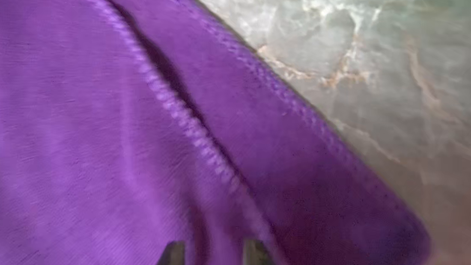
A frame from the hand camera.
- Alignment to the purple cloth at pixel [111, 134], two components please: lateral and vertical.
- 4.6 centimeters to the left; 1.5 centimeters up
- Range to the purple cloth?
- ~13.0 centimeters
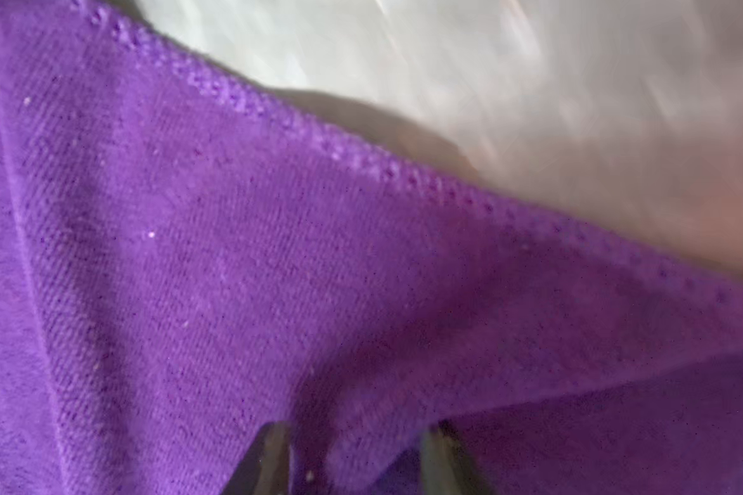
- Alignment to the purple cloth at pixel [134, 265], two components please: lateral and vertical.
- 5.3 centimeters to the left; 2.9 centimeters up
- Range to the purple cloth?
- ~10.5 centimeters
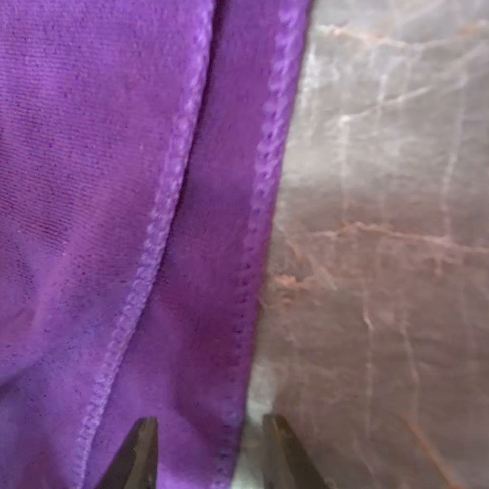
- Alignment to the purple cloth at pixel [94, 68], two components please: lateral and vertical.
- 3.5 centimeters to the left; 8.6 centimeters up
- Range to the purple cloth?
- ~10.4 centimeters
